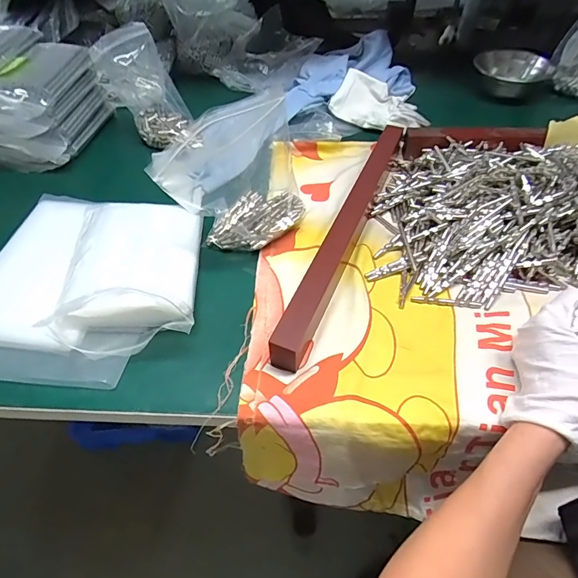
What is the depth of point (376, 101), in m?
0.642
